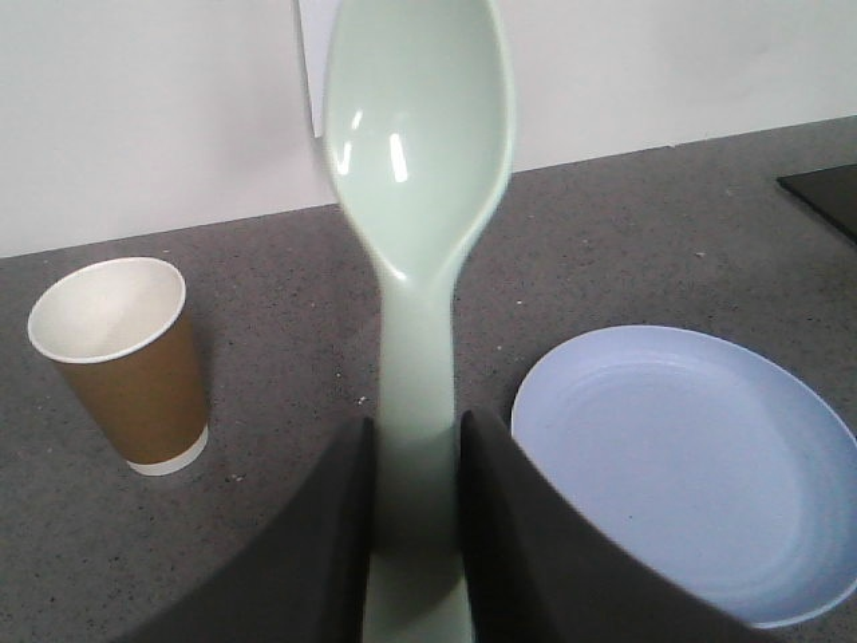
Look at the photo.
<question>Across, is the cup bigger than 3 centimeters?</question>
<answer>yes</answer>
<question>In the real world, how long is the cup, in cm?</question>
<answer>roughly 13.9 centimeters</answer>
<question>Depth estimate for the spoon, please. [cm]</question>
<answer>roughly 13.2 centimeters</answer>
